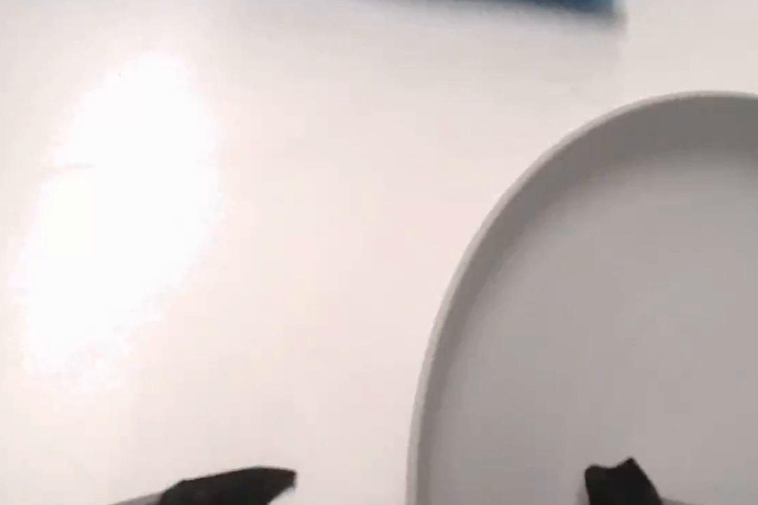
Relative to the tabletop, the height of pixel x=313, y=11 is 0.0 cm.
